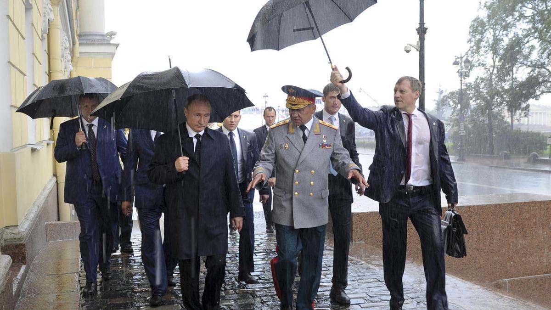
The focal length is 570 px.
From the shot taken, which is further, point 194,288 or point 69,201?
point 69,201

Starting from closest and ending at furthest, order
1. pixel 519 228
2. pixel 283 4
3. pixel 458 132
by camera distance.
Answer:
pixel 283 4 → pixel 519 228 → pixel 458 132

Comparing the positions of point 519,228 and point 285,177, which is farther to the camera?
point 519,228

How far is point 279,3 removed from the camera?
4.23 m

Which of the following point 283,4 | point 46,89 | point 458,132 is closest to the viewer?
point 283,4

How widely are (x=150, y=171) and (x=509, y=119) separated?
3591 centimetres

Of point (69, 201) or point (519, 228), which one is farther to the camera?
point (519, 228)

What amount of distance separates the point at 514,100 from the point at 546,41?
3897 mm

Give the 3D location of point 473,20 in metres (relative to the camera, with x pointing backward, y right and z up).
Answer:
(-34.34, 12.01, 8.14)

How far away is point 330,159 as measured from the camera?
4.80 meters

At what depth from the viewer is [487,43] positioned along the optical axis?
1348 inches

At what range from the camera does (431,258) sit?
4.67 m

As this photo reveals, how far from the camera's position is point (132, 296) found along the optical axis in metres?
5.32

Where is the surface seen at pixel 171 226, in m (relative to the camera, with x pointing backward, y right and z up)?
(-4.22, -0.77, -0.53)

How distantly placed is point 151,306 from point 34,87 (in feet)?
14.6

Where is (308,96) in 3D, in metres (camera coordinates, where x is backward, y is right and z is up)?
(-4.54, 0.26, 0.47)

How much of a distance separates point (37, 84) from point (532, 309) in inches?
277

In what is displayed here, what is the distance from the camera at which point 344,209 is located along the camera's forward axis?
17.6 ft

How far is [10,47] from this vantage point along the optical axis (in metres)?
5.77

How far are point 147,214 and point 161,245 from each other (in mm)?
312

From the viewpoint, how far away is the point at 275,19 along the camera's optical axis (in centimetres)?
468

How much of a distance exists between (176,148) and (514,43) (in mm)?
33232

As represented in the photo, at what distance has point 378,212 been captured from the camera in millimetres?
7617
